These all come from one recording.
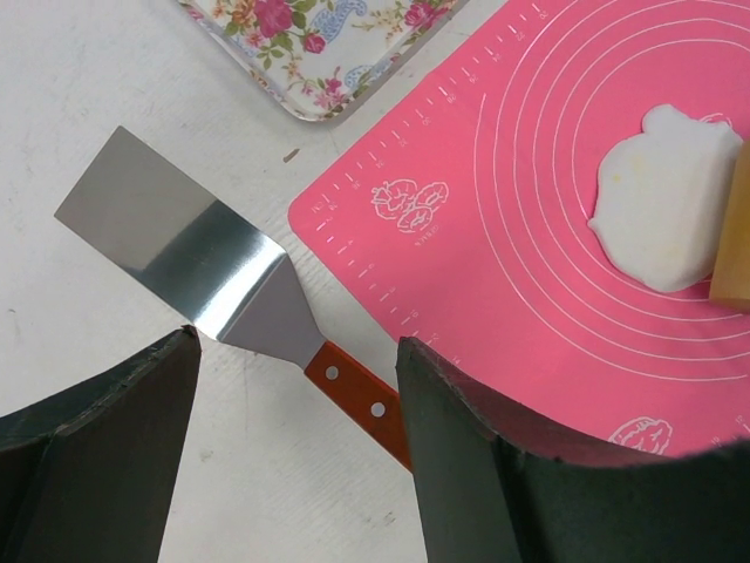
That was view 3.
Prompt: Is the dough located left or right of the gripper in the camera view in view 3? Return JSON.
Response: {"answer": "right"}

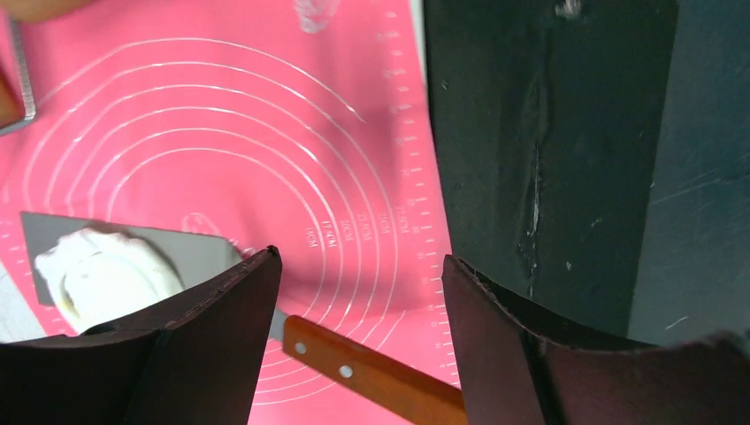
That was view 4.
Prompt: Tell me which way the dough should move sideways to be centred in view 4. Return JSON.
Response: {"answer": "right"}

